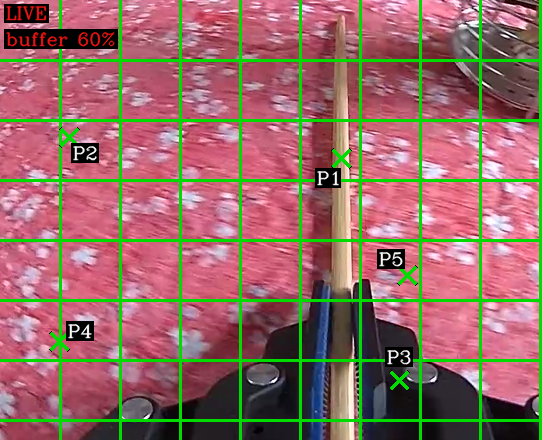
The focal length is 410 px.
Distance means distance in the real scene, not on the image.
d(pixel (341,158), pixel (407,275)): 53 millimetres
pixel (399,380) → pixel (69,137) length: 178 millimetres
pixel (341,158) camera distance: 158 millimetres
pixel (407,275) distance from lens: 134 millimetres
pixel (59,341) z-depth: 126 millimetres
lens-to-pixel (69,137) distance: 181 millimetres
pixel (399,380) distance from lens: 77 millimetres
